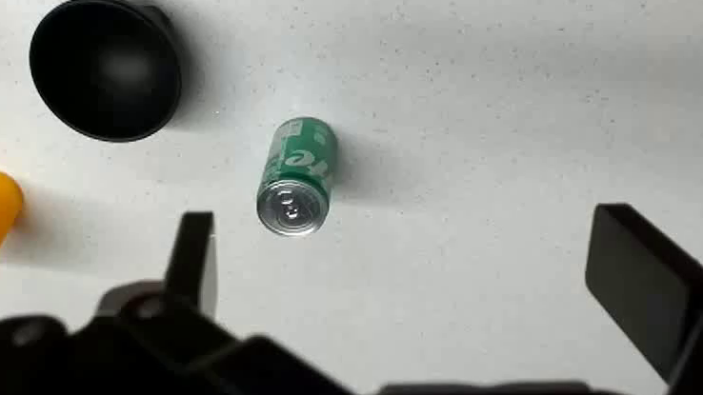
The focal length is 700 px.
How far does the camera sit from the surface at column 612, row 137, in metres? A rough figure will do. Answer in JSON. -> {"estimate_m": 0.61}
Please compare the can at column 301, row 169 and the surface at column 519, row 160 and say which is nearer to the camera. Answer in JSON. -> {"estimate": "can at column 301, row 169"}
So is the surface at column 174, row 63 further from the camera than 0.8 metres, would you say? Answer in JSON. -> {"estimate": false}
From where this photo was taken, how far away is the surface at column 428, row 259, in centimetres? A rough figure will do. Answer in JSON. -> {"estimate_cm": 68}
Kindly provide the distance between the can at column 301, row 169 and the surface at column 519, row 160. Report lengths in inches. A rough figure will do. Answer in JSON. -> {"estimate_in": 8}
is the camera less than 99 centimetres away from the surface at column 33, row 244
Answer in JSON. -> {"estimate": true}
